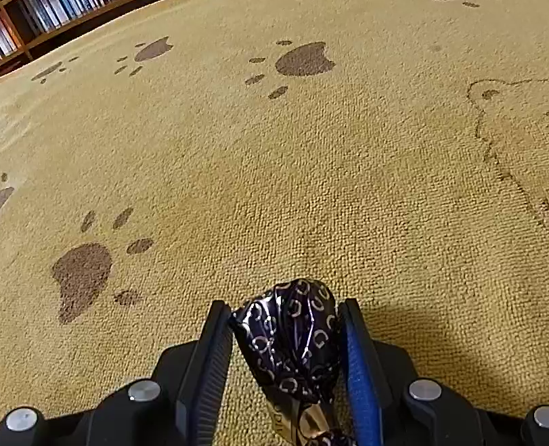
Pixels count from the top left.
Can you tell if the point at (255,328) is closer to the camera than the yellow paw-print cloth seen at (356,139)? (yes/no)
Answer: Yes
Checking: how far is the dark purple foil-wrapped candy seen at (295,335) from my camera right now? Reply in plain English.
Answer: Approximately 106 mm.
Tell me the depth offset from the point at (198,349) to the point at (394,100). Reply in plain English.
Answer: The point at (394,100) is farther by 105 mm.
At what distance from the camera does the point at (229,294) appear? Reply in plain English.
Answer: The point at (229,294) sits about 155 mm away.
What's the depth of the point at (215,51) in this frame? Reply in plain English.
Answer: Somewhere near 296 mm.
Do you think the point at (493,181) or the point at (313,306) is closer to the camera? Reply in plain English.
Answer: Going with the point at (313,306).
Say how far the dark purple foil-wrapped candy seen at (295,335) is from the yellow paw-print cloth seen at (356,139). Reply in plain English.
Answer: ~111 mm
